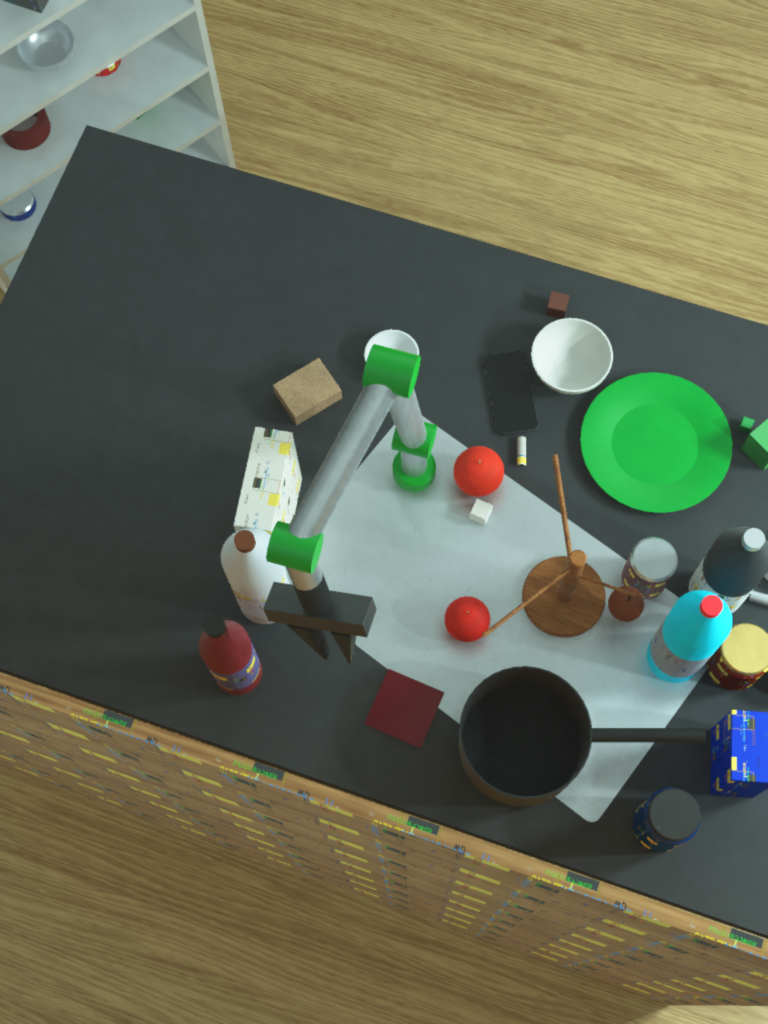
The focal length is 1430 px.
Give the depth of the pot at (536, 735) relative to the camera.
2.25m.

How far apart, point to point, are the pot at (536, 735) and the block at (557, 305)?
0.74m.

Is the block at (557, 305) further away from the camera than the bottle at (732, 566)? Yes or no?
Yes.

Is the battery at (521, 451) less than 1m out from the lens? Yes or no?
No.

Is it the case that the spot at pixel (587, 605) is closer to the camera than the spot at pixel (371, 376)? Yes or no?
No.

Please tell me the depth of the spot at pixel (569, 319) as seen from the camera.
2.43m.

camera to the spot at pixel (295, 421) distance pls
2.42m.

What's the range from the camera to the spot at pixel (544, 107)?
3.69m.

